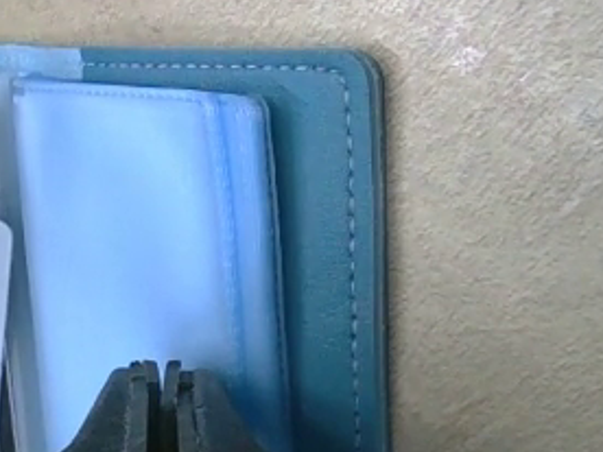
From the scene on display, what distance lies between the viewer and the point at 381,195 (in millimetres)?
132

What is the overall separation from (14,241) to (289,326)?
0.063m

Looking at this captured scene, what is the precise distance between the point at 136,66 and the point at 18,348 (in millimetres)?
64

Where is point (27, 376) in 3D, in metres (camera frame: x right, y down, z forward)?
(-0.055, 0.030, 0.185)

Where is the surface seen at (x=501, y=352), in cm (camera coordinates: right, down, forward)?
(2.5, 1.6, 12.7)

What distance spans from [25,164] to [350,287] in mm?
69

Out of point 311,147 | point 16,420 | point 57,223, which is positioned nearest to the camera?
point 311,147

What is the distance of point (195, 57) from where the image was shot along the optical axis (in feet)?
0.490

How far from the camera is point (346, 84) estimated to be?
13.0 centimetres

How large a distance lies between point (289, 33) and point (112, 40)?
0.138 feet

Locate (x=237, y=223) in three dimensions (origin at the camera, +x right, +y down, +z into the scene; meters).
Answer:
(-0.010, 0.000, 0.141)

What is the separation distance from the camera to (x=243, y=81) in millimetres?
141

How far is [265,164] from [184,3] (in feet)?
0.112

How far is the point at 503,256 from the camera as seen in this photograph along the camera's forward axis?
12.3 cm

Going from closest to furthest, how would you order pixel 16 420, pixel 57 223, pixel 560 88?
pixel 560 88
pixel 57 223
pixel 16 420

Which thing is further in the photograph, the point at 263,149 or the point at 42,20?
the point at 42,20

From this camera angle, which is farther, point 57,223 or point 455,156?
point 57,223

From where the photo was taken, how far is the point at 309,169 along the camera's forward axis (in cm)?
13.6

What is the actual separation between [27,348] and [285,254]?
69mm

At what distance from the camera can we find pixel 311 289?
14.0 centimetres

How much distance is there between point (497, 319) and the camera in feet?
0.414

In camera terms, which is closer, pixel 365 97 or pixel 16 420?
pixel 365 97

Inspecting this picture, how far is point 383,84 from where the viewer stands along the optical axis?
0.129 meters
